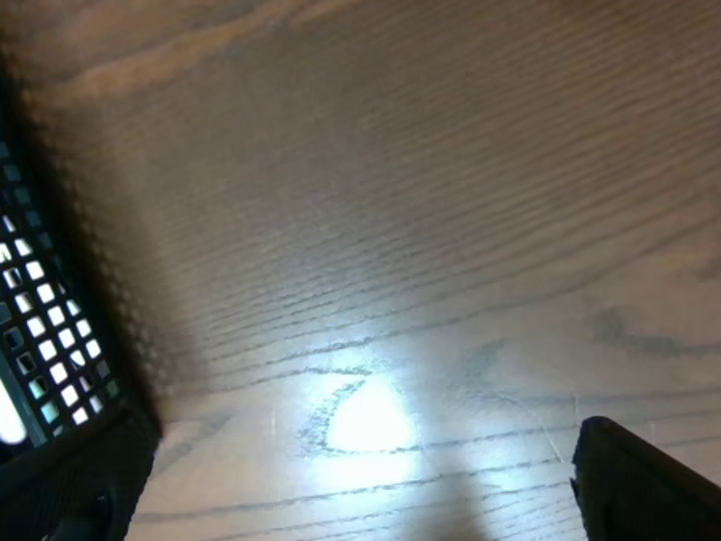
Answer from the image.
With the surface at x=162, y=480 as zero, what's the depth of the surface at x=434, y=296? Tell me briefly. Just about -0.052 m.
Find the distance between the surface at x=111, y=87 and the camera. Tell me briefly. It's roughly 0.261 m from the lens.
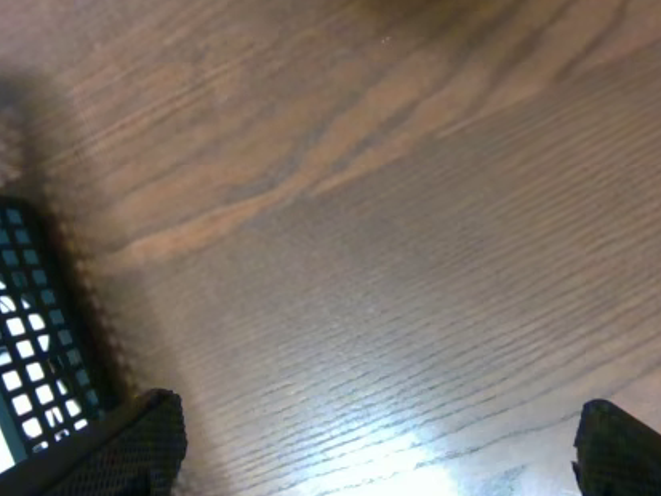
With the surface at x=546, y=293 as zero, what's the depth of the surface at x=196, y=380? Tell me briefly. Just about 0.046 m.
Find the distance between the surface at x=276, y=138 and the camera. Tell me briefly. It's roughly 0.293 m from the lens.
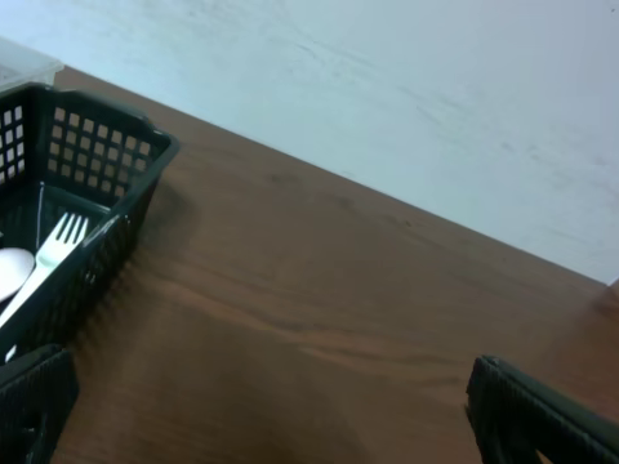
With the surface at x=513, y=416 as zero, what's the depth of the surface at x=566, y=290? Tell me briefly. Just about 0.546 m.
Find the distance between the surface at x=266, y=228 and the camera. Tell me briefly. It's roughly 0.433 m from the lens.
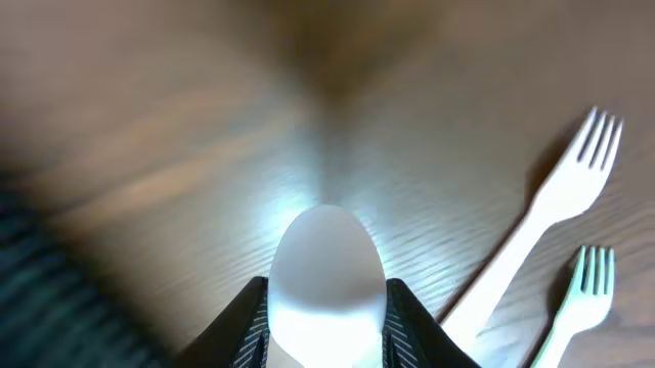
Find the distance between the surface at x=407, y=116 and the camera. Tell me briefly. It's roughly 0.164 m from the lens.
